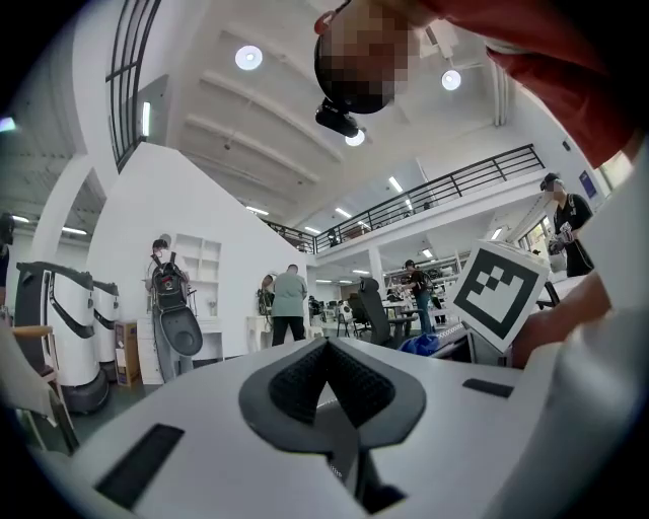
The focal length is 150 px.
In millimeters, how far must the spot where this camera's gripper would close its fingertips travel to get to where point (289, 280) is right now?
2297

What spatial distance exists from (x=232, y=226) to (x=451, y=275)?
459.3cm

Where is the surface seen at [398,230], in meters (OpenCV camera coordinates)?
(1.924, -0.786, 3.735)

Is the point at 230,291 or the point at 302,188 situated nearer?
the point at 230,291

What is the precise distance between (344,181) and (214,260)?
5.114 meters

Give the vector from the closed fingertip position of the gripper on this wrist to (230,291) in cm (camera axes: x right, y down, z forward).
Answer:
(-147.3, 43.1, 205.1)

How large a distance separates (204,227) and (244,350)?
81.27 inches

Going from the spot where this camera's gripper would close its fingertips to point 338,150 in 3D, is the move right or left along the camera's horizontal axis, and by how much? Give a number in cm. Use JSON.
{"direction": "right", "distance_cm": 47.6}

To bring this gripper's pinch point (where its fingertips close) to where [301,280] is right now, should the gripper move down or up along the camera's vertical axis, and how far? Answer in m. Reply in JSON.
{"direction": "down", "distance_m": 0.260}

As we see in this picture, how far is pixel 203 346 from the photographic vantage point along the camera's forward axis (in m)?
1.675

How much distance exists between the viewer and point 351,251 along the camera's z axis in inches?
185.19

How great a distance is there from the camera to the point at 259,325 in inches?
79.88

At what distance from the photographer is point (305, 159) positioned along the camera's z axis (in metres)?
4.935

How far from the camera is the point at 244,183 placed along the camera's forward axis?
18.176 ft

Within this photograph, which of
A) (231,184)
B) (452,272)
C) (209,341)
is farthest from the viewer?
(231,184)

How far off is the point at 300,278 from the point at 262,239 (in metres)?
1.164

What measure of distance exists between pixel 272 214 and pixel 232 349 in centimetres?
669.3

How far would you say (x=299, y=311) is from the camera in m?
2.194

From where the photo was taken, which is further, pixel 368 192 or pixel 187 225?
pixel 368 192

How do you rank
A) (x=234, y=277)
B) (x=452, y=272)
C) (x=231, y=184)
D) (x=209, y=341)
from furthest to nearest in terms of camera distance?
(x=231, y=184) → (x=452, y=272) → (x=234, y=277) → (x=209, y=341)

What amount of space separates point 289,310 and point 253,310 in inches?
29.65

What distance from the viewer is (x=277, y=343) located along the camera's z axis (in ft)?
6.580

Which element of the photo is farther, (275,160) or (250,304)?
(275,160)

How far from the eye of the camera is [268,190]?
19.890ft

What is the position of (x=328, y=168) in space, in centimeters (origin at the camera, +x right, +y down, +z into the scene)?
(14.5, -357.4, 542.1)

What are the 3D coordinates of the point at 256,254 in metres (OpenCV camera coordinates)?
(-1.251, -0.104, 2.670)

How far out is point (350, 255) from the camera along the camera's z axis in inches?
190.97
